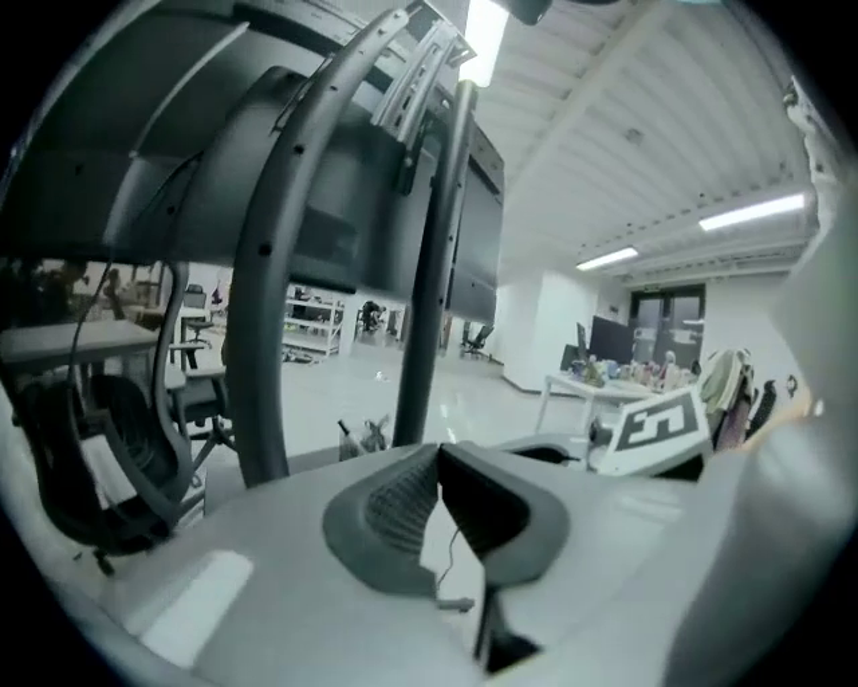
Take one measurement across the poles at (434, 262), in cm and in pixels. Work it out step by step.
Actual span ~ 4.8 cm
Opposite edges: (419, 260), (452, 266)
Span in pixels = sqrt((452 - 419)**2 + (266 - 260)**2) = 34 px
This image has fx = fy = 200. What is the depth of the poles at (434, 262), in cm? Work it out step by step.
Distance from the camera = focal length * actual span / span in pixels = 200 * 4.8 / 34 = 28.2 cm
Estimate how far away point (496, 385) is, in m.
3.611
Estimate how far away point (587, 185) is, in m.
1.570
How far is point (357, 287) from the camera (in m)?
0.275
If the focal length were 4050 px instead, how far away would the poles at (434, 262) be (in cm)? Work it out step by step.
Distance from the camera = focal length * actual span / span in pixels = 4050 * 4.8 / 34 = 571.8 cm
